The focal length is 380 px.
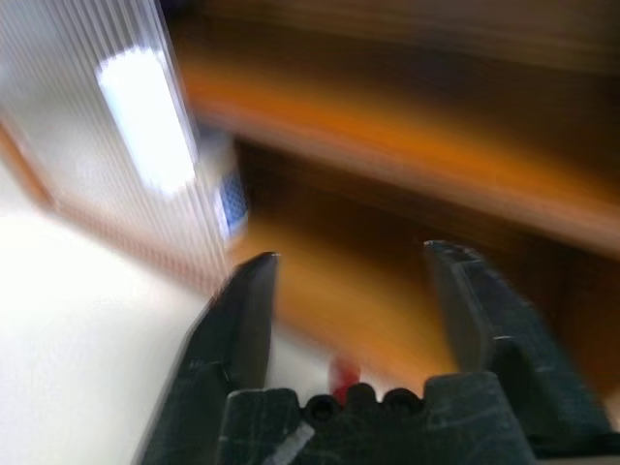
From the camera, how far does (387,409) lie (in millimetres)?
62

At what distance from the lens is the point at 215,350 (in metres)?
0.074

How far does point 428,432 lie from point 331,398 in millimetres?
16

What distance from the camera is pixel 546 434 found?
6.2 cm

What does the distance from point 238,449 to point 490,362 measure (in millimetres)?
49

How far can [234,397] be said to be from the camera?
0.064 metres

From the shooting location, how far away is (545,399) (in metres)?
0.063

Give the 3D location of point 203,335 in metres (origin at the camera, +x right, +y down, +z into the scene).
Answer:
(-0.021, 0.022, 0.077)

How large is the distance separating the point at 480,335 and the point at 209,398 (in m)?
0.053

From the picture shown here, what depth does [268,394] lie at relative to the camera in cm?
6.4

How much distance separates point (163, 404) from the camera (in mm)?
67

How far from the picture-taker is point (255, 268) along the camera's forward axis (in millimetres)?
101

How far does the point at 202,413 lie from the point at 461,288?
0.194 ft

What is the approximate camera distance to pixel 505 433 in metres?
0.055

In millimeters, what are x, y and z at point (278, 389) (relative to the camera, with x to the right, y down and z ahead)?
(-5, 28, 65)

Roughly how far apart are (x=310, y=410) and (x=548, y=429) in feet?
0.131

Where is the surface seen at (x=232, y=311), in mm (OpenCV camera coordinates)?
(-16, 18, 82)
